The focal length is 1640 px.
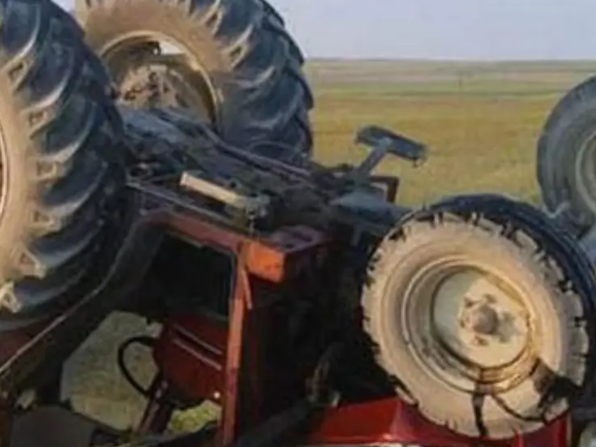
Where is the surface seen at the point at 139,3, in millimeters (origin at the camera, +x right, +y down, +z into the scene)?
(-746, -1036, 7743)

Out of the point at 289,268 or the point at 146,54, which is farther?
the point at 146,54

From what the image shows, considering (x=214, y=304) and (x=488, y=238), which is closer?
(x=488, y=238)

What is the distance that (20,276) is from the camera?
576cm

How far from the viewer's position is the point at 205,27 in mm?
7573

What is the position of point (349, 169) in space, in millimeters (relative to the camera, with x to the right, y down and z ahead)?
(225, -236, 7129)

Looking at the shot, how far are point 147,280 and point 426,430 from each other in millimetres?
1260

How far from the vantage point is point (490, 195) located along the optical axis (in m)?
5.41

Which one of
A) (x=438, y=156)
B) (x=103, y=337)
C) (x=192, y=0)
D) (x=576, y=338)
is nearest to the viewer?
(x=576, y=338)

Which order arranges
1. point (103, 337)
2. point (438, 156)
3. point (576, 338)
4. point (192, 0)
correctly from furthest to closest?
1. point (438, 156)
2. point (192, 0)
3. point (103, 337)
4. point (576, 338)

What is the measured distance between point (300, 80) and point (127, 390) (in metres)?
2.02

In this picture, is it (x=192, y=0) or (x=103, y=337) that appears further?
(x=192, y=0)

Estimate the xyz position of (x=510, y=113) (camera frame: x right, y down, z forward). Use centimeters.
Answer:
(864, -445, 6685)

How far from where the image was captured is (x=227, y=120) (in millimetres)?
7591

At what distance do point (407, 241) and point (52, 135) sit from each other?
129 centimetres

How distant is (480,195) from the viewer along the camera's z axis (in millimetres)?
5404

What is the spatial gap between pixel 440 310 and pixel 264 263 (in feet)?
2.28

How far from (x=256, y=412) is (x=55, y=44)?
1.53m

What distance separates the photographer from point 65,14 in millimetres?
5908

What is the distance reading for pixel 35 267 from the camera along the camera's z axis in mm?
5722

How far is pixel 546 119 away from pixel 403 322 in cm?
253

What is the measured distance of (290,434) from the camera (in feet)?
19.8

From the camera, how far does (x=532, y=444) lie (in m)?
5.72
